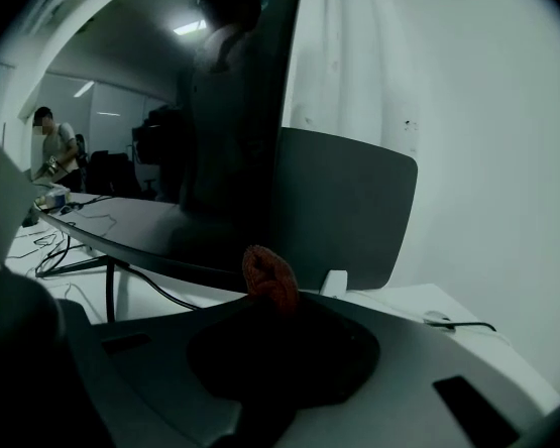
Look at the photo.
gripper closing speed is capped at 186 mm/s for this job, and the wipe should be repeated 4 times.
Compute the depth of the screen seen at (x=344, y=209) in camera coordinates. I need it in centimeters. Return JSON.
Answer:
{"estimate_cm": 19.6}
what depth is the spot at pixel (x=363, y=156) at
I need it in centimeters. Return JSON.
Answer:
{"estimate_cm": 17.6}
Where along the depth axis is the orange-red cloth seen at (x=269, y=274), counting from the camera, in centimeters? Return JSON.
Answer:
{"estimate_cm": 10.0}
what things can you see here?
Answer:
there's a big dark monitor, a grey panel, a small reddish cloth-like item, some cables on a white desk and a person in the background.
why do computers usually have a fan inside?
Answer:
the fan moves air through to carry heat away so the parts don't get too hot.
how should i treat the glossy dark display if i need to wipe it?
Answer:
wipe it gently with a soft, dry cloth and don't press hard on the panel.
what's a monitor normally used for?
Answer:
it's used to show the picture from a computer, like documents, videos or programs.
Estimate depth: the spot at pixel (x=381, y=308). I need it in centimeters. Return JSON.
Answer:
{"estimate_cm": 22.0}
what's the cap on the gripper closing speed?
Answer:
the gripper closing speed is capped at 186 mm/s.
